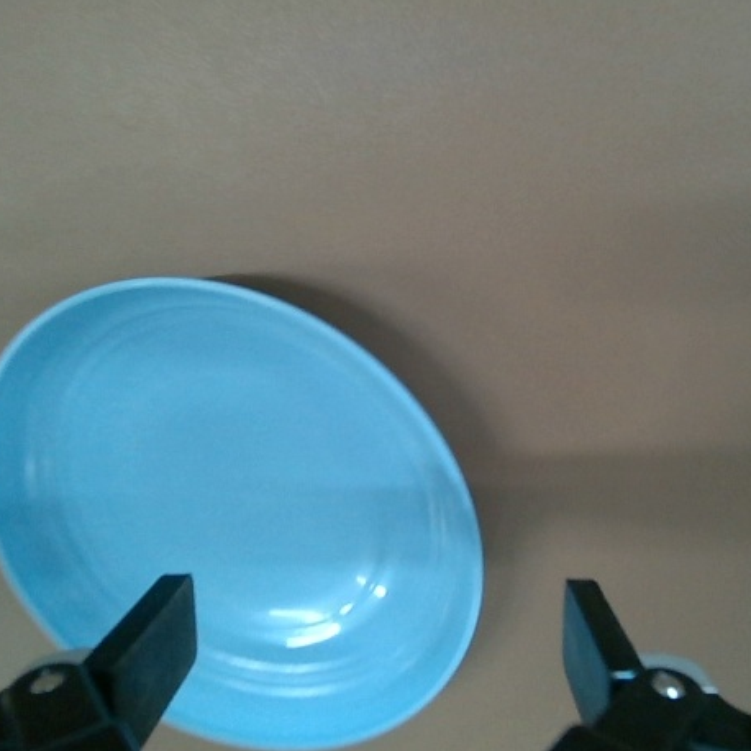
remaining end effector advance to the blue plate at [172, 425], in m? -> 0.086 m along the approach axis.
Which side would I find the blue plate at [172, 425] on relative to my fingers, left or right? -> That's left.
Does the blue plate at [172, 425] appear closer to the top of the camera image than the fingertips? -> Yes.
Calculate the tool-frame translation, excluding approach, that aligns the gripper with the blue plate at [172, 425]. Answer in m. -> Shift 0.087 m to the left and 0.026 m up.
